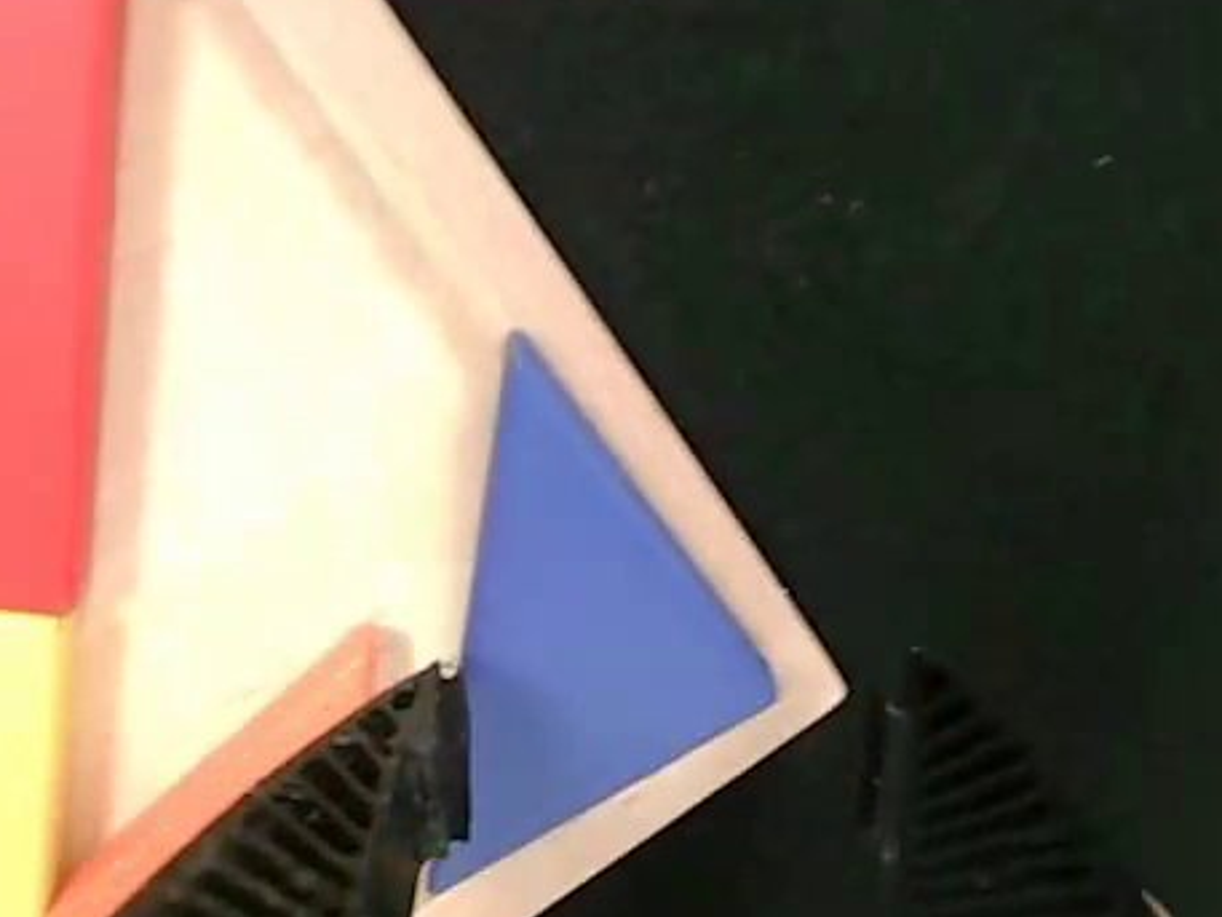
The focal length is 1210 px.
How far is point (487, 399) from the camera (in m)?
0.14
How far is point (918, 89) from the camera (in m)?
0.13
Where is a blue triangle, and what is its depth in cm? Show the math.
Position in the image: (605, 661)
Edges: (469, 611), (758, 649)
Span in the image = √((758 − 469)² + (649 − 611)²) = 291 px
Physical span ≈ 3.6 cm
Depth = focal length × physical span / span in the image = 1210 × 3.6 / 291 = 15.0 cm
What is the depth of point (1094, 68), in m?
0.14
